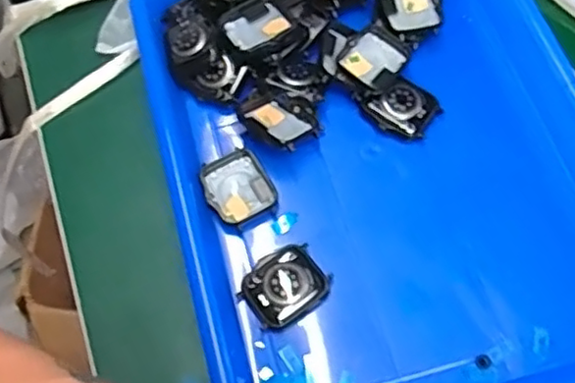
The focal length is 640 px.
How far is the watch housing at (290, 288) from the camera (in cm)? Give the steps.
Edges: (252, 311), (315, 261)
Actual span ~ 4.5 cm
Span in pixels = sqrt((315 - 252)**2 + (311 - 261)**2) = 80 px
Distance from the camera = focal length * actual span / span in pixels = 640 * 4.5 / 80 = 36.0 cm
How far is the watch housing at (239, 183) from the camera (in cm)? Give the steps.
Edges: (222, 156), (252, 218)
Actual span ~ 4.1 cm
Span in pixels = sqrt((252 - 222)**2 + (218 - 156)**2) = 69 px
Distance from the camera = focal length * actual span / span in pixels = 640 * 4.1 / 69 = 38.0 cm
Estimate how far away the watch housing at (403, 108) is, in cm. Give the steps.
Edges: (363, 95), (420, 137)
Actual span ~ 4.4 cm
Span in pixels = sqrt((420 - 363)**2 + (137 - 95)**2) = 71 px
Distance from the camera = focal length * actual span / span in pixels = 640 * 4.4 / 71 = 39.7 cm
